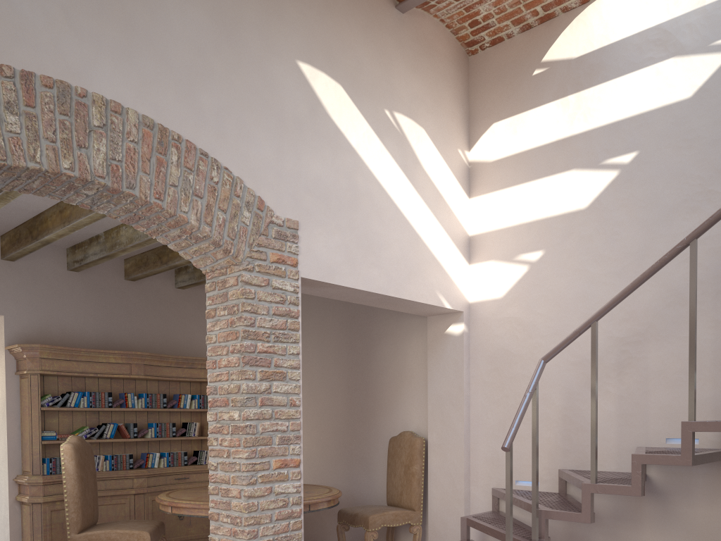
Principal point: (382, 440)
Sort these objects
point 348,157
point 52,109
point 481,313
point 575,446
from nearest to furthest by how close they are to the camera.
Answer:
point 52,109, point 348,157, point 575,446, point 481,313

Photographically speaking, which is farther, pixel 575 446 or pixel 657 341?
pixel 575 446

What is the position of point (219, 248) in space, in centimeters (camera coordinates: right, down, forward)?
(-92, -109, 362)

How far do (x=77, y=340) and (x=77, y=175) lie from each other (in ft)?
10.4

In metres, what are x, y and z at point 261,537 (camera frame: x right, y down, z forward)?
(-0.72, 0.57, 3.82)

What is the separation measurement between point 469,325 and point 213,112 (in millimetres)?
2662

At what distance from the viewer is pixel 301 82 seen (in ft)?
13.1

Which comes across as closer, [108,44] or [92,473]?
[108,44]

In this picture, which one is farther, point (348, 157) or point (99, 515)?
point (99, 515)

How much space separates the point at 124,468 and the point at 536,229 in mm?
4214

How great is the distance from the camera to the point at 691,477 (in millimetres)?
4275

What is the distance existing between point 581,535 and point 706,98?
307 cm

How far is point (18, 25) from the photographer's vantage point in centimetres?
280

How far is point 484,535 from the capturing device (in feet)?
17.7

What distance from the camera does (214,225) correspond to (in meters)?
3.54

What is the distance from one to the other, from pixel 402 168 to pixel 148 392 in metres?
3.30

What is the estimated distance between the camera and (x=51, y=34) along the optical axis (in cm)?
290

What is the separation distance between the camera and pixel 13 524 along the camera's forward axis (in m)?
5.47

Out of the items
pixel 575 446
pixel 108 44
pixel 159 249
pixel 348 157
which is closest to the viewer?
pixel 108 44

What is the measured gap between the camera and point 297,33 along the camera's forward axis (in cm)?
397

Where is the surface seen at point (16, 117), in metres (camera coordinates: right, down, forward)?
(-1.60, -1.41, 2.79)

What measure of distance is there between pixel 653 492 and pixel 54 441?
4.80m

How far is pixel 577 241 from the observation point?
4.76 metres
